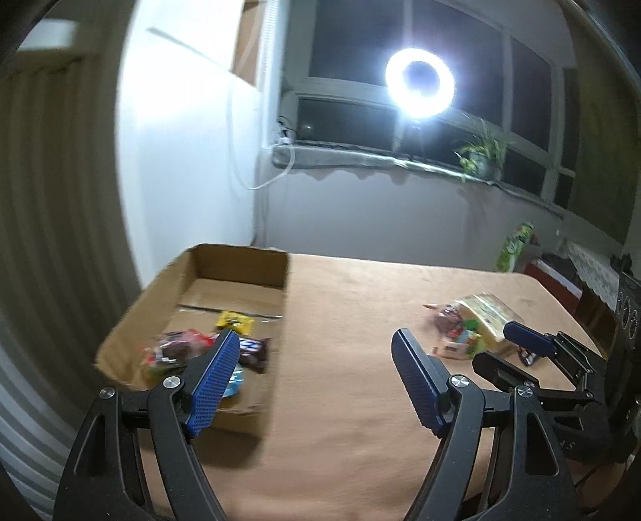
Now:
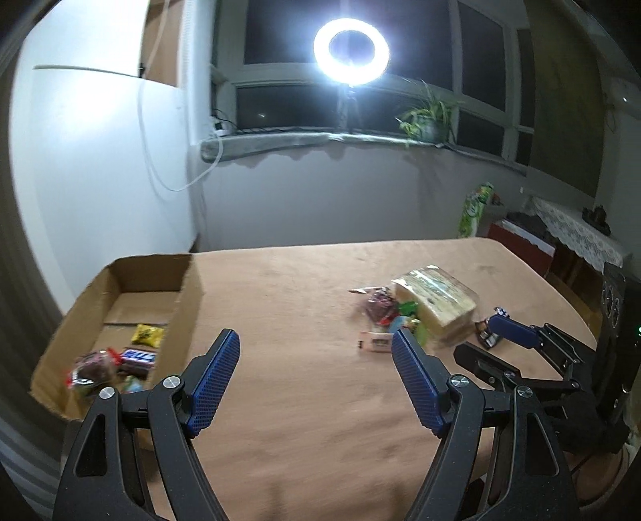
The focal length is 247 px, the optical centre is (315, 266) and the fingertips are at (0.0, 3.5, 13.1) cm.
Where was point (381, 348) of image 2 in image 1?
[450, 354]
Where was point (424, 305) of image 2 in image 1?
[483, 323]
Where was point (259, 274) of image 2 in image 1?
[340, 280]
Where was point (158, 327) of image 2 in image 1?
[248, 316]
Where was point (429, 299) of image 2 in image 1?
[487, 319]
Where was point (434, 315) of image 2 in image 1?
[491, 332]
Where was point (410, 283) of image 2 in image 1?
[471, 304]
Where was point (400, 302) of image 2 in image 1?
[464, 319]
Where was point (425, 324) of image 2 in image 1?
[483, 338]
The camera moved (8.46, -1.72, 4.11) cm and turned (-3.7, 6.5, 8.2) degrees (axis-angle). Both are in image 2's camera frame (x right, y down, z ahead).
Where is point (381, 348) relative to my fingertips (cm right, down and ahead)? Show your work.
Match in image 1: (450, 354)
Lens distortion: too large to triangulate
Depth ≈ 25.5 cm
Right of the camera ≈ 7.3 cm
Down from the camera ≈ 9.1 cm
Offset = (right, down, depth) - fingertips = (7.3, 9.1, 25.5) - (0.0, 3.5, 13.1) = (7.3, 5.6, 12.4) cm
Between the fingers? no
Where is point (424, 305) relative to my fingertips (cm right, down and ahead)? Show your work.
Match in image 1: (483, 323)
Lens distortion: too large to triangulate
Depth ≈ 28.1 cm
Right of the camera ≈ 13.5 cm
Down from the camera ≈ 4.8 cm
Offset = (right, down, depth) - fingertips = (13.5, 4.8, 28.1) - (0.0, 3.5, 13.1) = (13.5, 1.3, 15.0) cm
Between the fingers? no
